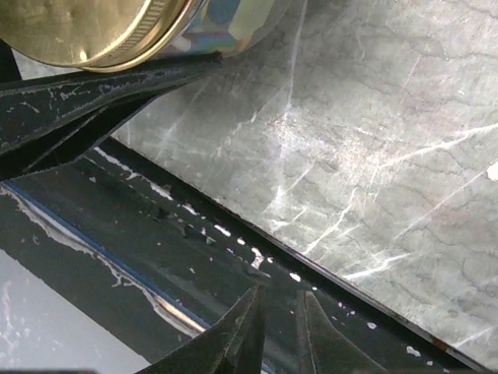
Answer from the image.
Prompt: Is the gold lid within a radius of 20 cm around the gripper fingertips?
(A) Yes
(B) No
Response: A

